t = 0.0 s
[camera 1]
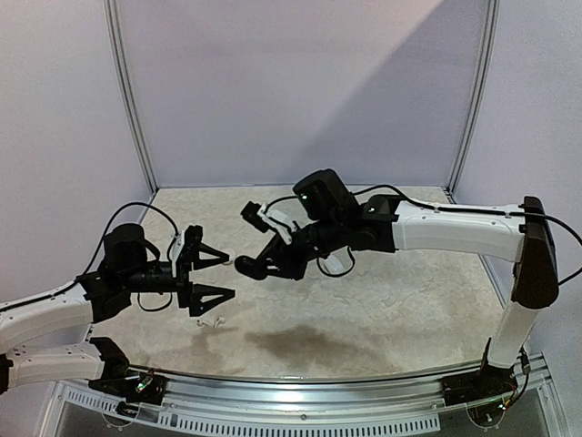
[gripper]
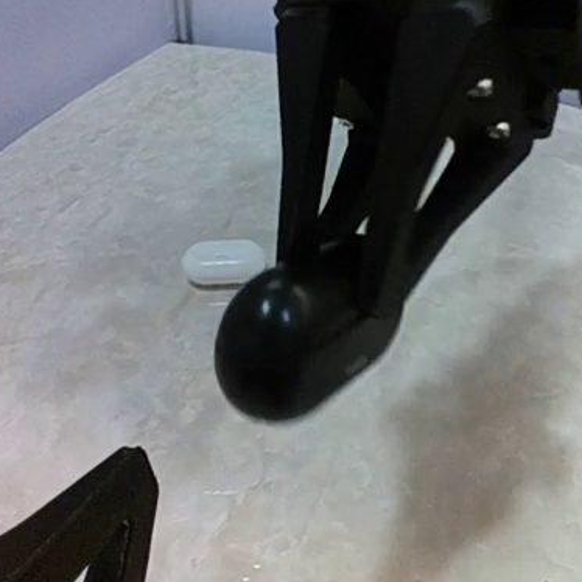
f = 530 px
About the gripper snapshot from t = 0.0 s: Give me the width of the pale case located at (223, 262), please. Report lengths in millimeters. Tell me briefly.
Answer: Probably around 39 millimetres.
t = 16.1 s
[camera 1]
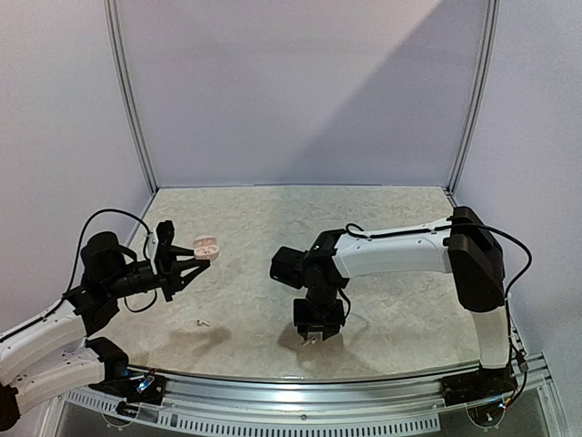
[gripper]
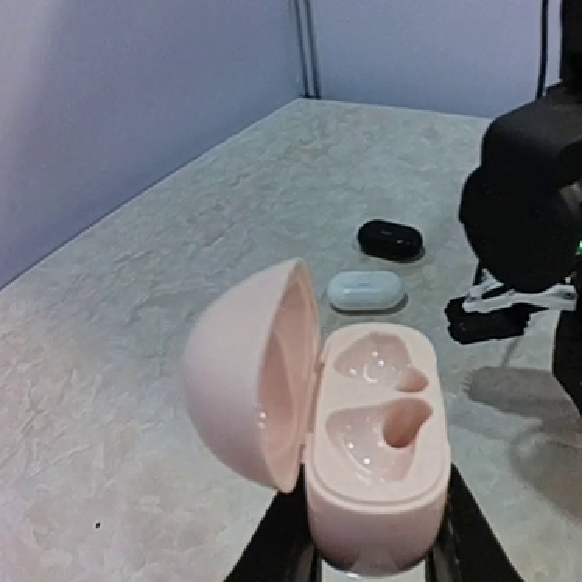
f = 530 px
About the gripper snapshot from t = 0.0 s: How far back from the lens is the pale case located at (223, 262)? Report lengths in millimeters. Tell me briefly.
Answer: Roughly 400 millimetres from the viewpoint.
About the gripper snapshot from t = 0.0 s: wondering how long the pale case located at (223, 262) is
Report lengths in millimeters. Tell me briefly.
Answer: 66 millimetres.
